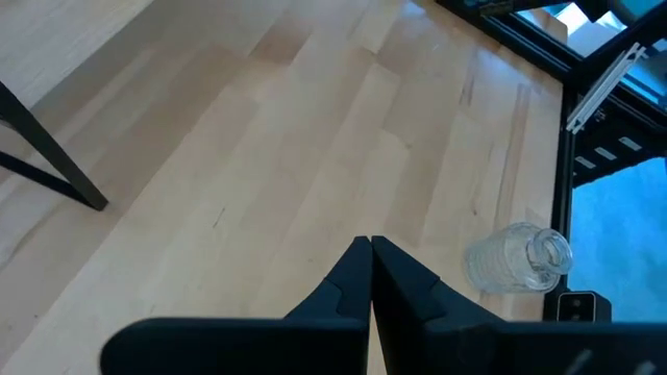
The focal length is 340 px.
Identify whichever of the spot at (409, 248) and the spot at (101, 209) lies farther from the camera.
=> spot at (409, 248)
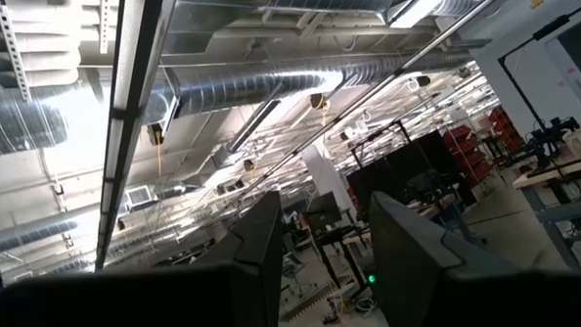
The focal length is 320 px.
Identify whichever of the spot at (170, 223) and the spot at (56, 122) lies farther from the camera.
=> spot at (170, 223)
